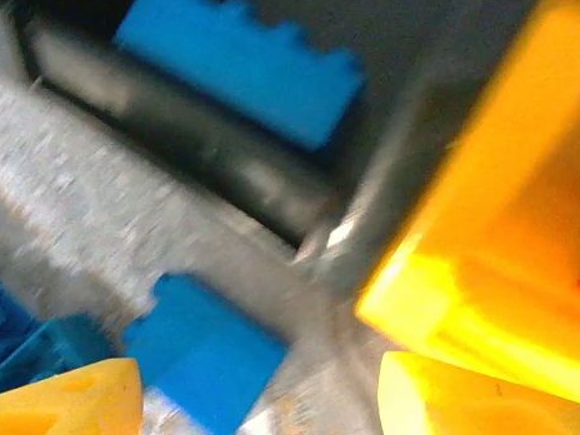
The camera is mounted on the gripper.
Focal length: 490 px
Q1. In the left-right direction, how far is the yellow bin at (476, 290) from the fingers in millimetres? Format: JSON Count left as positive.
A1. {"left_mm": -39}

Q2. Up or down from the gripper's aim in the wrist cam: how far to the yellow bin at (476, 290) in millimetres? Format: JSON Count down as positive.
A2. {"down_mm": -18}

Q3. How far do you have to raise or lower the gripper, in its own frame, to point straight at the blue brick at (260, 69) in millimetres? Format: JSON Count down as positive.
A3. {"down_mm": -49}

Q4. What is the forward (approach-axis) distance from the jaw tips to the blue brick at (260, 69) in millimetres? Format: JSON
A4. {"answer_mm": 51}

